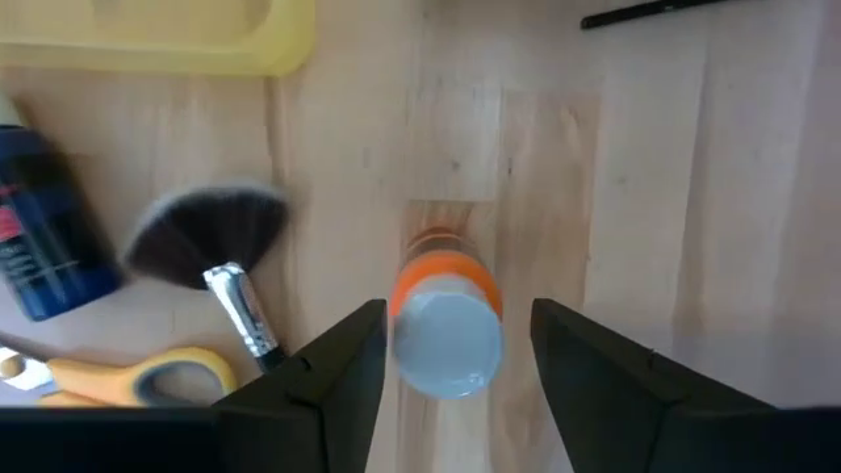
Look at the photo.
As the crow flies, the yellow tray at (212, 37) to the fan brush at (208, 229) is 83 mm.
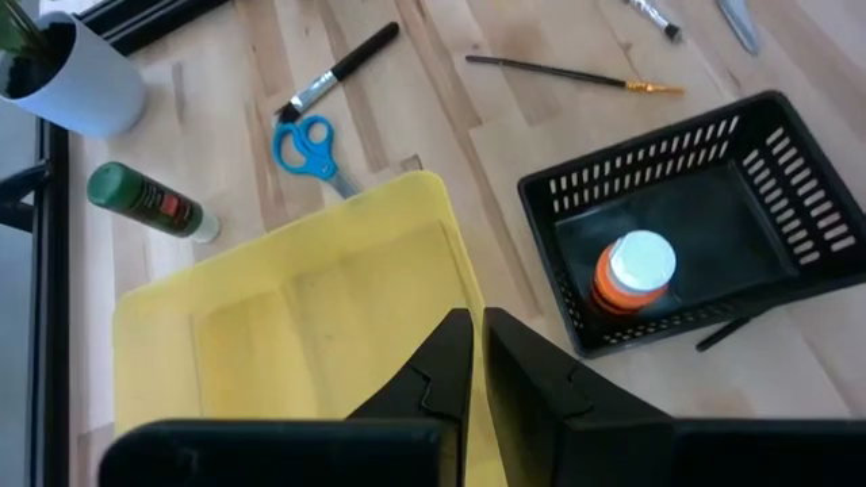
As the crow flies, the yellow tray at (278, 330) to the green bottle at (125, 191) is 145 mm.
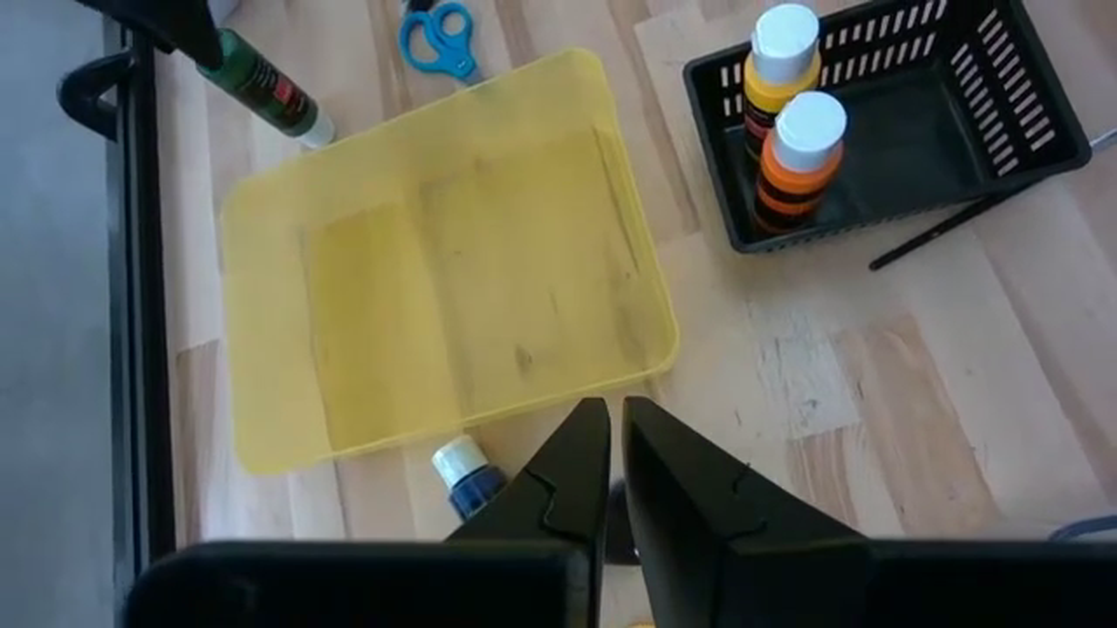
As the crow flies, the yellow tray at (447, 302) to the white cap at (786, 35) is 243 mm.
